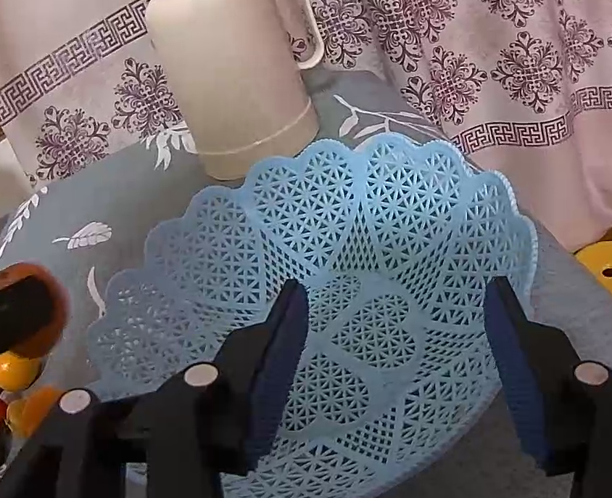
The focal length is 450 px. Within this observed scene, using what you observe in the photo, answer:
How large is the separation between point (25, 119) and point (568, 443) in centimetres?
71.5

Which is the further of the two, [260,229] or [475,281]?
[260,229]

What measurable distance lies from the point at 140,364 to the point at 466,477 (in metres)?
0.16

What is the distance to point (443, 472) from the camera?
0.491 feet

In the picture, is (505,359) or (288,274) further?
(288,274)

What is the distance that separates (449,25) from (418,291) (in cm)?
57.5

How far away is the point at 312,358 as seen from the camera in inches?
8.66

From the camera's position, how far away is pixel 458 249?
0.21 m

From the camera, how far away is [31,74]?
54.3 cm

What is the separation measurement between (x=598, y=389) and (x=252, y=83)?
0.36 m

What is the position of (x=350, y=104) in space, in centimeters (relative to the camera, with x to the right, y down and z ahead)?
(4.4, -14.8, 44.2)

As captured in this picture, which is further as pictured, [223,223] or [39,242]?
[39,242]

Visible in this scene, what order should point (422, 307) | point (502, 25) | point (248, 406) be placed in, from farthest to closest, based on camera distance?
point (502, 25) > point (422, 307) > point (248, 406)

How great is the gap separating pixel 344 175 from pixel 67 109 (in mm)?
539

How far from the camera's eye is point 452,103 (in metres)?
0.70

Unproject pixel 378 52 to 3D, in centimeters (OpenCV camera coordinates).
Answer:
(10.0, -28.4, 59.8)

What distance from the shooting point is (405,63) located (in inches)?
22.28

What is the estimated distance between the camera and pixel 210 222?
0.913 ft

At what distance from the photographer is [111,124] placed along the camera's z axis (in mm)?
621

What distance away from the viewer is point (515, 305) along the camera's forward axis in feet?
0.32

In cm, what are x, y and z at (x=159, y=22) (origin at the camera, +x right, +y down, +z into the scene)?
(-13.5, -18.5, 33.5)

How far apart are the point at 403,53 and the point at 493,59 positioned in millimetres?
204

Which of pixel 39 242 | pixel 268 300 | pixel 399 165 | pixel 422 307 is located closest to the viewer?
pixel 422 307
